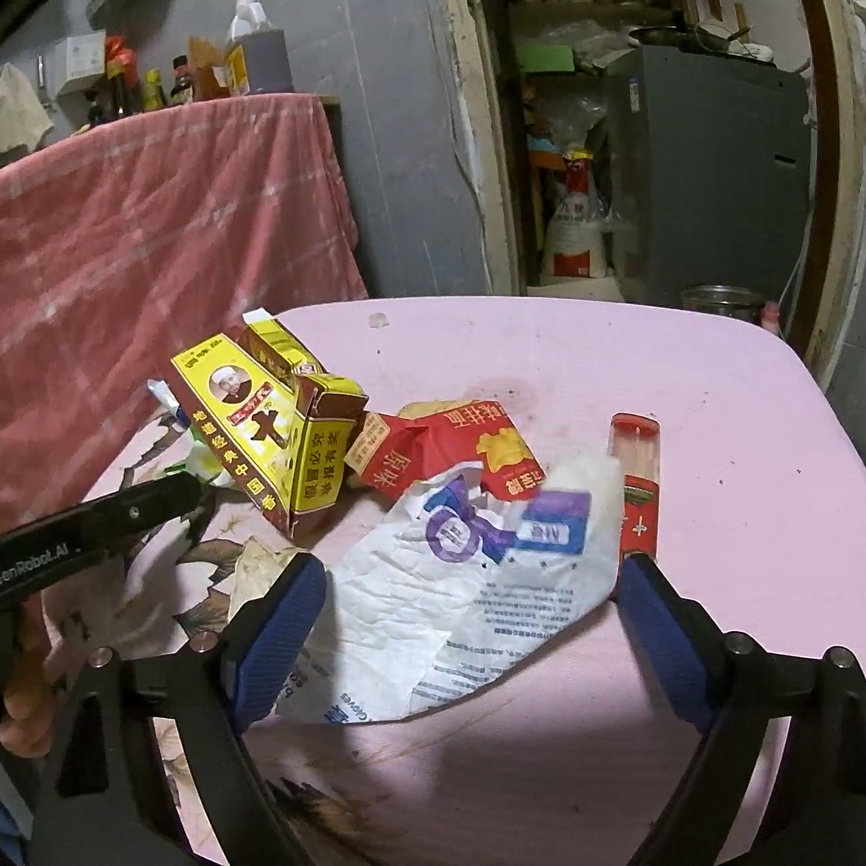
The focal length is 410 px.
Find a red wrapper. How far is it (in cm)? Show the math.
Pixel: (451, 453)
Edge pixels: (350, 449), (530, 450)
Size in the image = sqrt((530 - 350)**2 + (450 - 449)**2) = 180 px
Real size ~ 6.4 cm
Distance from the camera = focal length * real size / size in the image = 410 * 6.4 / 180 = 14.6 cm
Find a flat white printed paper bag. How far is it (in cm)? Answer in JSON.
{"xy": [471, 600], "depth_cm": 10.1}
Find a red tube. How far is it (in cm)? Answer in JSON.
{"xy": [638, 487], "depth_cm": 14.0}
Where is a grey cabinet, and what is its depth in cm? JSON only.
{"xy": [705, 167], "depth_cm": 70.7}
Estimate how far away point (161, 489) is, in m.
0.137
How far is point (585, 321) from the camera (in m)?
0.252
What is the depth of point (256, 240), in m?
0.376
